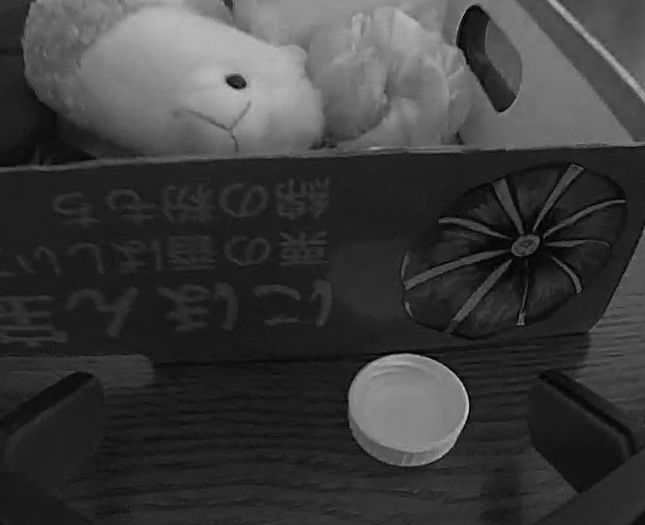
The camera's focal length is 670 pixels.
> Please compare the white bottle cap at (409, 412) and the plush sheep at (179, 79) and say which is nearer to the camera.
white bottle cap
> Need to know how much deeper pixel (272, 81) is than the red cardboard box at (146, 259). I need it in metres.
0.055
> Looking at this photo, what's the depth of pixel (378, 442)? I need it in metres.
0.157
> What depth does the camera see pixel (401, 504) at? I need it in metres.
0.155
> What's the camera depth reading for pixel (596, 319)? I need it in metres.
0.190
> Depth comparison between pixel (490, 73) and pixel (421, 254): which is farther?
pixel (490, 73)
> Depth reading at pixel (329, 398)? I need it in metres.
0.178
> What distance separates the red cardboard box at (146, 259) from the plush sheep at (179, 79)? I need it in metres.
0.072
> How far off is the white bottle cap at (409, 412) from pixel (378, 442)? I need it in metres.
0.012
